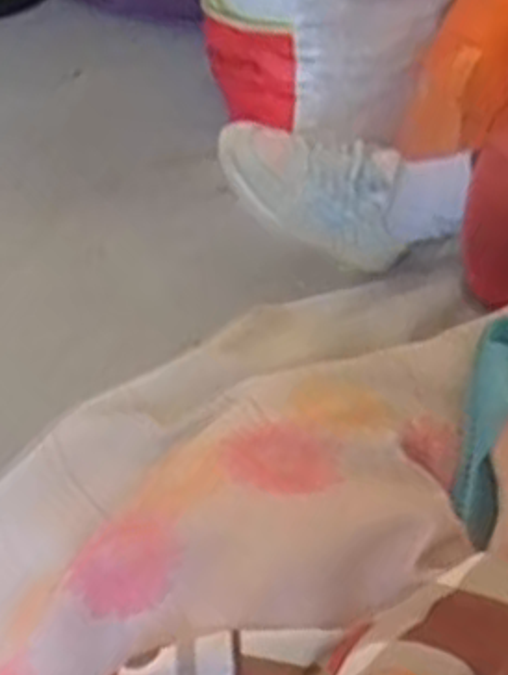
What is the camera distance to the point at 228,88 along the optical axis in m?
1.345

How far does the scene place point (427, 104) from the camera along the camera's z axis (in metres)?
1.137

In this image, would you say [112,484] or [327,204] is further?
[327,204]

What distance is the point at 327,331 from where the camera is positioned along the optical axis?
1089mm

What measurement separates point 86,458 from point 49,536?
0.071m

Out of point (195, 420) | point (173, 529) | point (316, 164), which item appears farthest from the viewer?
point (316, 164)

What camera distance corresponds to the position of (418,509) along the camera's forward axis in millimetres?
857

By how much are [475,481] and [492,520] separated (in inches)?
1.27

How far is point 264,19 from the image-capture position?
1.227 meters

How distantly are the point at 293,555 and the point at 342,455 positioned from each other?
0.096 m

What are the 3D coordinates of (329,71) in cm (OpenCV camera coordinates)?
(8.4, -29.8, 122.7)

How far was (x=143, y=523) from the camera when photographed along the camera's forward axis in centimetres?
80.9

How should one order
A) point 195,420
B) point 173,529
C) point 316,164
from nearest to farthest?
point 173,529 → point 195,420 → point 316,164

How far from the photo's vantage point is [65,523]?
89.8 centimetres

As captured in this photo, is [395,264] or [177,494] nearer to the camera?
[177,494]

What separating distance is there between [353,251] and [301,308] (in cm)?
7.8

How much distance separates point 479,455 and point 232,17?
2.049ft

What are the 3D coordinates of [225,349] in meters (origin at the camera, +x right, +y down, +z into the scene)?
(-0.027, 0.011, 1.047)

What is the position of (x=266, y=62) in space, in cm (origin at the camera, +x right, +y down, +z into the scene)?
(1.4, -32.0, 127.6)

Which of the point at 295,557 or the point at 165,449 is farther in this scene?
the point at 165,449

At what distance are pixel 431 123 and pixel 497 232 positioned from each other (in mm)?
135

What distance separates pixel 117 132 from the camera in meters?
1.331

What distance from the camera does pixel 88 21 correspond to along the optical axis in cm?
154.8
